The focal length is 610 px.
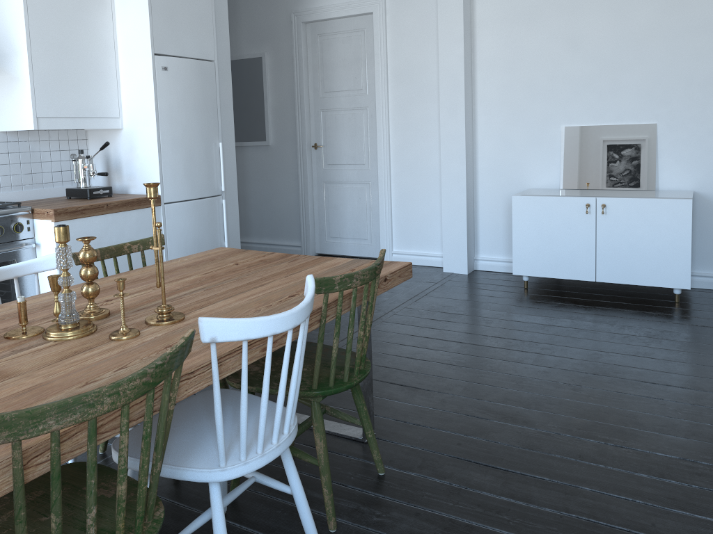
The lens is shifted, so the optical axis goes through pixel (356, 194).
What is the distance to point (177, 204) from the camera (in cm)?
422

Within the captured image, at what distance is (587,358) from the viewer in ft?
10.8

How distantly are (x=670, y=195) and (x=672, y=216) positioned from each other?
3.16m

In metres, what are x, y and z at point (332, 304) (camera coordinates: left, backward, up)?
(0.08, -1.94, -0.35)

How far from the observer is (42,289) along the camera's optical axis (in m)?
3.55

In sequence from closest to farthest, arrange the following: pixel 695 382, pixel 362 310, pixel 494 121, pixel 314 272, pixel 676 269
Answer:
pixel 362 310, pixel 314 272, pixel 695 382, pixel 676 269, pixel 494 121

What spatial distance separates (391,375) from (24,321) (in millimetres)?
1899

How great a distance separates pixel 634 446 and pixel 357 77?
4234 mm

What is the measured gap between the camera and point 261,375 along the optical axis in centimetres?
207

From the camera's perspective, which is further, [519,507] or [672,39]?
[672,39]

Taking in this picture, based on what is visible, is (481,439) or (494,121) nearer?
(481,439)

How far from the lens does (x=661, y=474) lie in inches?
85.7

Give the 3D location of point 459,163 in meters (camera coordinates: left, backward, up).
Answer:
(-0.87, -5.21, 0.26)

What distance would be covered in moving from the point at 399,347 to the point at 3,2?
10.2ft

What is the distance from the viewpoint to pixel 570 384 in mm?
2963

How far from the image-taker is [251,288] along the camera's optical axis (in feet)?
7.11

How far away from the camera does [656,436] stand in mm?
2438

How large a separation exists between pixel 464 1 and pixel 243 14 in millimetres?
2489

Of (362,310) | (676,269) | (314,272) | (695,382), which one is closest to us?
(362,310)

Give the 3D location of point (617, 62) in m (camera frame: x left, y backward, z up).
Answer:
(-2.01, -4.71, 1.01)

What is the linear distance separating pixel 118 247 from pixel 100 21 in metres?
2.11

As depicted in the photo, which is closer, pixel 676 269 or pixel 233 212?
pixel 676 269

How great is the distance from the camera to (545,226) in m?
4.55
